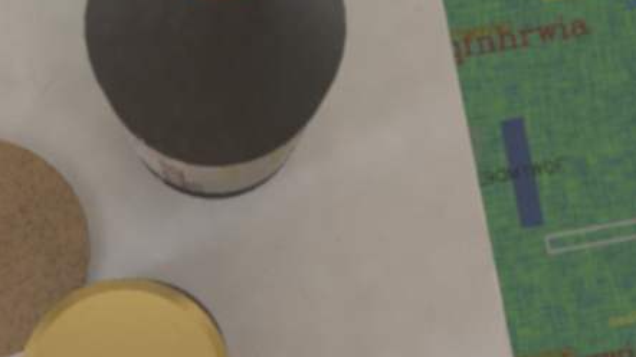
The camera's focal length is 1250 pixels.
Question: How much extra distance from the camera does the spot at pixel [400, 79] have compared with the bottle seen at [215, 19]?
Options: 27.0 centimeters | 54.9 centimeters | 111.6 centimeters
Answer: 27.0 centimeters

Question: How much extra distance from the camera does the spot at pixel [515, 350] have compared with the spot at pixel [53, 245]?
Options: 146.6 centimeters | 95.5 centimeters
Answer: 95.5 centimeters

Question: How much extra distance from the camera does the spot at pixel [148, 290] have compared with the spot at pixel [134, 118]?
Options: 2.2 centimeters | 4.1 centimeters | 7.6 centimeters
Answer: 7.6 centimeters

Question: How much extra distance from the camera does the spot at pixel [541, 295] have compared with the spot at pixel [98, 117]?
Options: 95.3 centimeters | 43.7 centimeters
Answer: 95.3 centimeters

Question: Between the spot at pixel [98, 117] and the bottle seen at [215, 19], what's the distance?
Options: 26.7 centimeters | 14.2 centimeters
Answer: 26.7 centimeters

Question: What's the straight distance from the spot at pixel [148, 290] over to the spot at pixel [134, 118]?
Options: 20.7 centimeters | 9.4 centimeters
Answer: 9.4 centimeters

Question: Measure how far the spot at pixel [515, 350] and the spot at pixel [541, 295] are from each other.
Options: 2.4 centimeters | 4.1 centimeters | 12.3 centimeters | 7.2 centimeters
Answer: 7.2 centimeters

